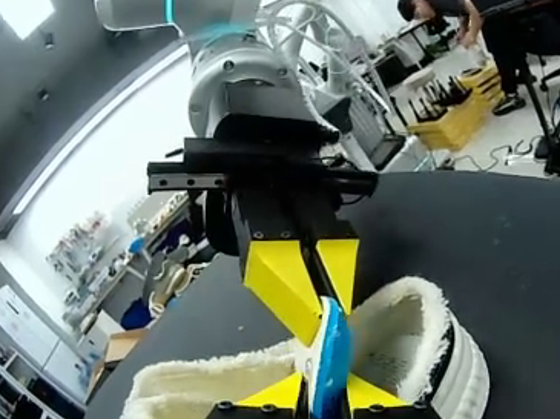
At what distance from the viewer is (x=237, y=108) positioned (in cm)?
18.0

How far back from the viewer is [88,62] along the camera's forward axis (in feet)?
11.832

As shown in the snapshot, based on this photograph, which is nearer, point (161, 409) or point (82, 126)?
point (161, 409)

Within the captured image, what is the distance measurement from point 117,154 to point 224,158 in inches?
184.53

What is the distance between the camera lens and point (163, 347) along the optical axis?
43.8 centimetres

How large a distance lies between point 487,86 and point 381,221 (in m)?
2.513

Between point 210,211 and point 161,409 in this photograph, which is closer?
point 161,409

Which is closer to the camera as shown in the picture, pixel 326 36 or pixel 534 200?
pixel 534 200

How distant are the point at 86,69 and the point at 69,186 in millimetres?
1643

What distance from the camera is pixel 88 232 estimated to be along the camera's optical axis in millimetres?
4114

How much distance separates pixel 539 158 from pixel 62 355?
16.292ft

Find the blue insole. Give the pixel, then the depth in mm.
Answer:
(330, 346), 92 mm

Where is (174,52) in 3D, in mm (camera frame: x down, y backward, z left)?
(-2282, -4141, 1570)

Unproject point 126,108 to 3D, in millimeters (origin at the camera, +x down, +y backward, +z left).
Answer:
(-1500, -4148, 2215)

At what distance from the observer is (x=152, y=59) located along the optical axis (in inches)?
155.54

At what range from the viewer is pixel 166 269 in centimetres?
123.4

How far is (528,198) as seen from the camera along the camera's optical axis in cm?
17.5

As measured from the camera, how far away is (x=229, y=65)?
0.233 m
